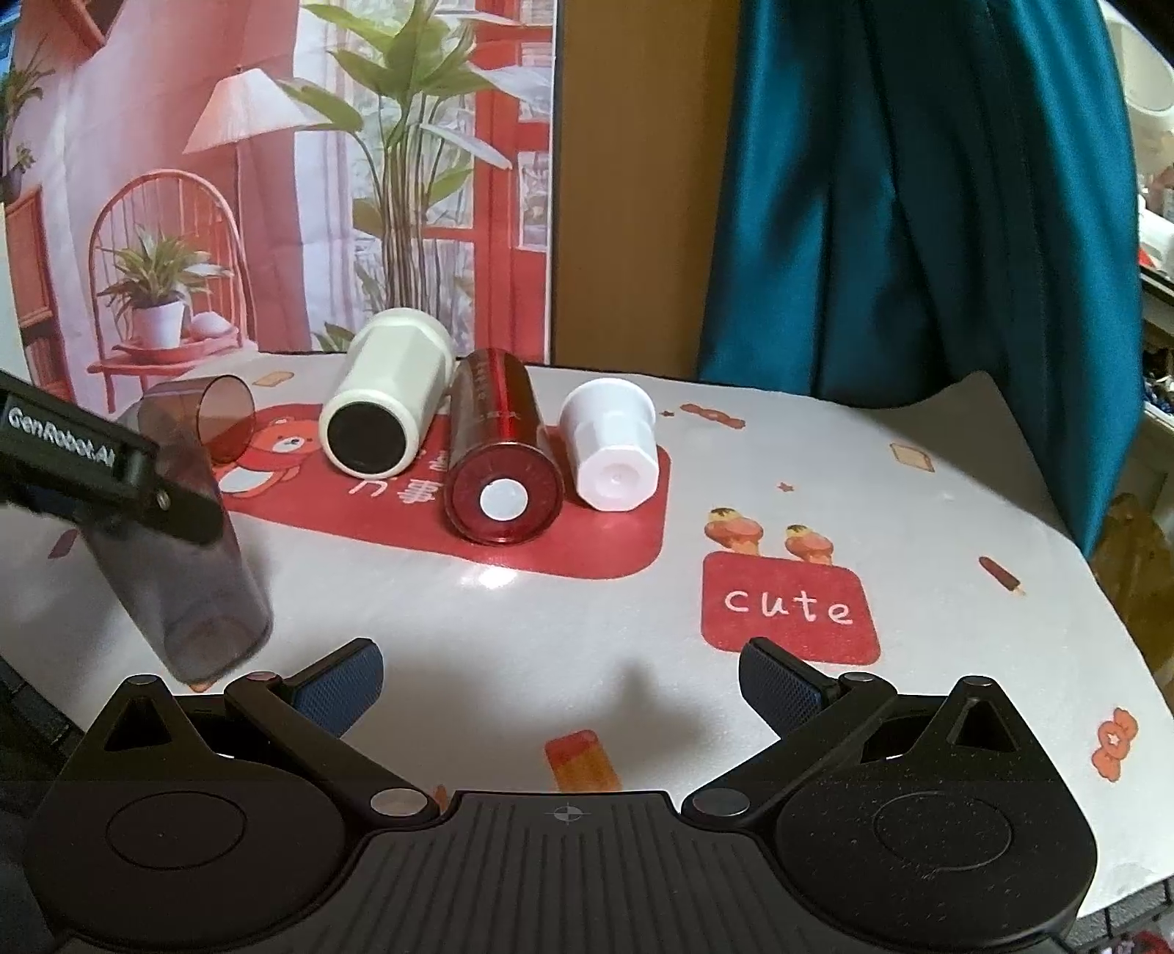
The z-distance from the camera to the small white cup at pixel 609,415 is 12.8 in.
A gripper closing on the small white cup at pixel 609,415 needs an opening of about 2.1 in.
